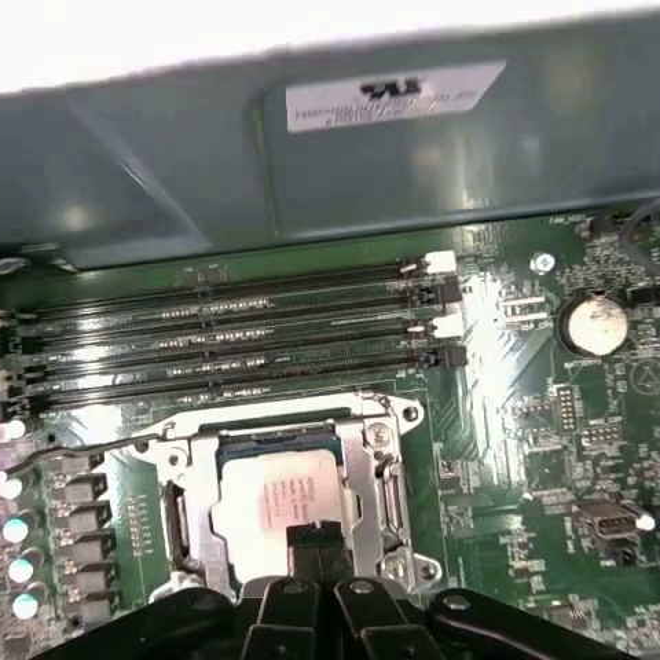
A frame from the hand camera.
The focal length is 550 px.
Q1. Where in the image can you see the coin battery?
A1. (594, 323)

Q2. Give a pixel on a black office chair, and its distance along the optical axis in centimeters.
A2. Black office chair not visible

